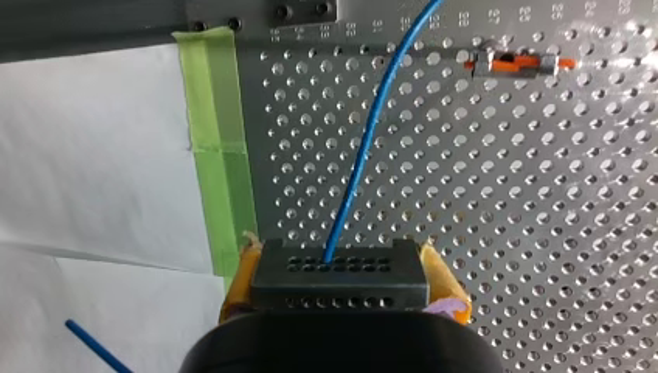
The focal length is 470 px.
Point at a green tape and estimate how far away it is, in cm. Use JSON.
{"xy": [221, 156], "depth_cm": 40.2}
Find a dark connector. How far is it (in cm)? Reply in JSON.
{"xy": [339, 269], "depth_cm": 11.4}
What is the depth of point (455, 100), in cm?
34.2
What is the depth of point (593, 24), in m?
0.31
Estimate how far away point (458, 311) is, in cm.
11.3
